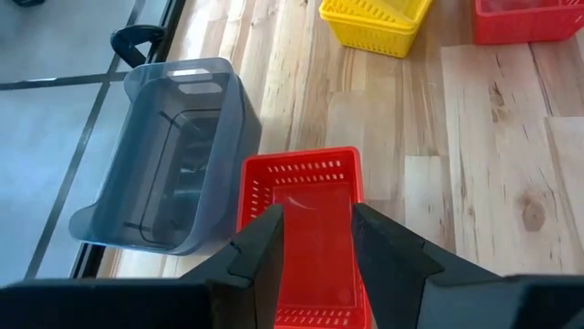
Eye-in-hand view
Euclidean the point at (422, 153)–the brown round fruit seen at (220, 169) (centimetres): No brown round fruit visible.
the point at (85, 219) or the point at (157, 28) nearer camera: point at (85, 219)
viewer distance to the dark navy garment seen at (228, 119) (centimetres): Not found.
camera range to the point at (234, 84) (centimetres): 29.3
